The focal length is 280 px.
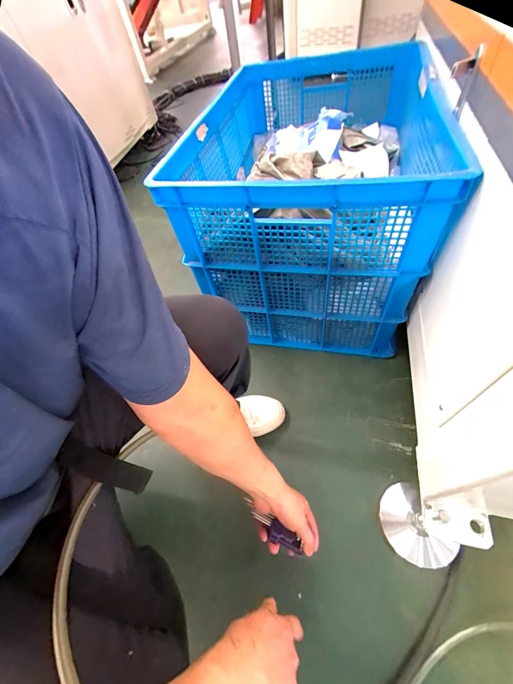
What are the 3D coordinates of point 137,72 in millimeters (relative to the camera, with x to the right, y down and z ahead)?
(-723, -1642, 1717)

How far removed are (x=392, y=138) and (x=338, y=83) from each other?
0.31 meters

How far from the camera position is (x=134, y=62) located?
66.89 inches

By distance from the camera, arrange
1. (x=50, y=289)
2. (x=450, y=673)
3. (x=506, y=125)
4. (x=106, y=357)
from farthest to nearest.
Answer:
(x=450, y=673)
(x=506, y=125)
(x=106, y=357)
(x=50, y=289)

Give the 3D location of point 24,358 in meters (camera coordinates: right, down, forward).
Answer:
(-0.169, 0.012, 0.206)

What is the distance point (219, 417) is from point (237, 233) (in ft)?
1.29

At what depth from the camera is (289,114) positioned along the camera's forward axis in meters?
0.96

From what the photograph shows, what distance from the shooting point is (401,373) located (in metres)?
0.76

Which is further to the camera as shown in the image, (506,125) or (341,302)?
(341,302)

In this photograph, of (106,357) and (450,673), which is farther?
(450,673)

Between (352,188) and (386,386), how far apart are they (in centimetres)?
52.6

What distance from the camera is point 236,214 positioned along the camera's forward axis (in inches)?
20.79

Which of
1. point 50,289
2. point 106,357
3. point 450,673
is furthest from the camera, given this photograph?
point 450,673

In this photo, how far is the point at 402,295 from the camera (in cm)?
61.4

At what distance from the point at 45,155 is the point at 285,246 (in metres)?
0.45

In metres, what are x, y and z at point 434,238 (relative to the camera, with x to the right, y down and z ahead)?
(0.318, -0.185, 0.504)

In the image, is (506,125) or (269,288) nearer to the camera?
(506,125)

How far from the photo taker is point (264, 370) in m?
0.82

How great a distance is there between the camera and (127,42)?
1.65 m

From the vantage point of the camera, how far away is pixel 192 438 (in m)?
0.32

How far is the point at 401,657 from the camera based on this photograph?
1.565ft

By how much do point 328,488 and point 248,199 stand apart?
0.63 m

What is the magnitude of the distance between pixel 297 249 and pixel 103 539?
0.55 meters
